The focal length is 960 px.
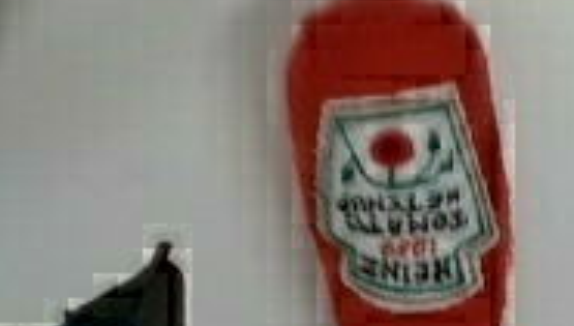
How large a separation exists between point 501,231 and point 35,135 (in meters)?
0.158

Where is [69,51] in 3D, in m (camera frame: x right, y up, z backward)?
(-0.074, 0.038, -0.323)

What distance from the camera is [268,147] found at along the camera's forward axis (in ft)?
1.084

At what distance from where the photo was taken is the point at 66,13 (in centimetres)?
32.0

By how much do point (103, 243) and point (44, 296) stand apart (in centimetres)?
2.8

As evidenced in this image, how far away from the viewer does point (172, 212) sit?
1.087 ft

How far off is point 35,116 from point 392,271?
13.1 centimetres

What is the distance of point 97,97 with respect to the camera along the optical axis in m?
0.325

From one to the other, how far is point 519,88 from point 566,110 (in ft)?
0.058

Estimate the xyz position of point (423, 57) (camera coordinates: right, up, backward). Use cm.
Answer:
(4.3, 3.3, -30.3)

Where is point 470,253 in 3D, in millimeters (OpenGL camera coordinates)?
(58, -28, -311)

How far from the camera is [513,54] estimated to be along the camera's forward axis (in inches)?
13.04

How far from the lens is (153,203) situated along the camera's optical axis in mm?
331

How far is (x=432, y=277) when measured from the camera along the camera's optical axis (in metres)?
0.311

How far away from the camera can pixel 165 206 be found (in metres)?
0.331

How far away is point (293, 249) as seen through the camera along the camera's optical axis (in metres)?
0.335

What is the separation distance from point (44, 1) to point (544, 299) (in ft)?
0.658

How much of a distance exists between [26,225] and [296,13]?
0.119 metres
